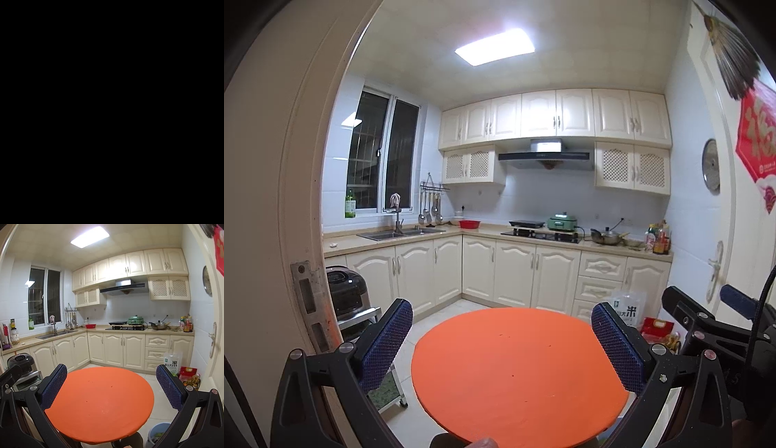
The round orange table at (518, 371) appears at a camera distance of 0.39 meters.
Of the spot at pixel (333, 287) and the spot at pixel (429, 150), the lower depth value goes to the spot at pixel (333, 287).
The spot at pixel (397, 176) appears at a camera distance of 2.16 meters.
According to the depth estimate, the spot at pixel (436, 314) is 1.89 meters from the camera.
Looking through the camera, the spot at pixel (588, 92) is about 1.64 meters away.
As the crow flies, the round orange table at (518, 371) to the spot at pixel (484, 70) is 2.38 meters.
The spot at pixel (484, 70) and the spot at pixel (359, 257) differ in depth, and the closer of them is the spot at pixel (359, 257).
